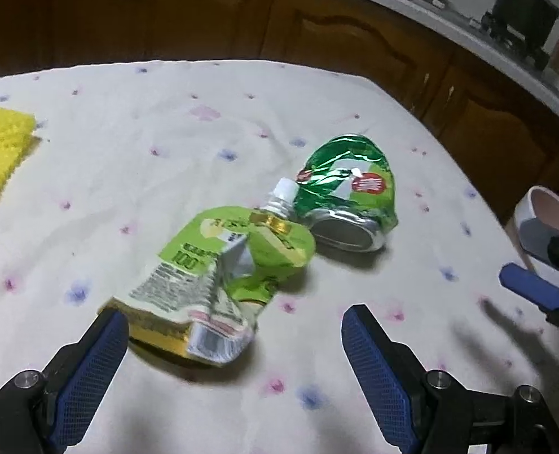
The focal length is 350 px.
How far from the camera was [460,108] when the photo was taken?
0.75 metres

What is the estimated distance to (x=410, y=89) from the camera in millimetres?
768

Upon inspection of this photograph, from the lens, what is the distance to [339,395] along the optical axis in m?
0.18

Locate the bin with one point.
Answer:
(554, 210)

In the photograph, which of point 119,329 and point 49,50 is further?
point 49,50

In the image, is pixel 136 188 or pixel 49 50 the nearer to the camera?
pixel 136 188

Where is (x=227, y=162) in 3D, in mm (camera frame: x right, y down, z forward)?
(-41, -51, 273)

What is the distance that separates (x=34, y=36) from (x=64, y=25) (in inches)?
5.08

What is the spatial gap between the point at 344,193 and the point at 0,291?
23.2 centimetres

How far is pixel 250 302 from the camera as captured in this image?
0.651 feet

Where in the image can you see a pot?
(526, 9)

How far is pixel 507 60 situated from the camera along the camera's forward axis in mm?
616

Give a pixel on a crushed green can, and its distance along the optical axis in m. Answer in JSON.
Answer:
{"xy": [348, 195], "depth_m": 0.238}

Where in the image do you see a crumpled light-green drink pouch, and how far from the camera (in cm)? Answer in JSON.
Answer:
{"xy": [218, 283], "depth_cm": 17.6}

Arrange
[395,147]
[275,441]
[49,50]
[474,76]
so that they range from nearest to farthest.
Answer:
[275,441] → [395,147] → [474,76] → [49,50]

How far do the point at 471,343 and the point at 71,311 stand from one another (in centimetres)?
27.1

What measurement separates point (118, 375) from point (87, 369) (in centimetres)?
9.0

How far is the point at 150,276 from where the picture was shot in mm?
187

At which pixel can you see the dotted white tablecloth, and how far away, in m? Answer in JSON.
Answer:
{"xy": [159, 441], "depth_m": 0.137}

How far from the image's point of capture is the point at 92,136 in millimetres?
252

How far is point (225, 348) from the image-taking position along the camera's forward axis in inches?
6.01

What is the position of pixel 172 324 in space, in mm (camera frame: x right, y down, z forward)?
(-47, 44, 147)
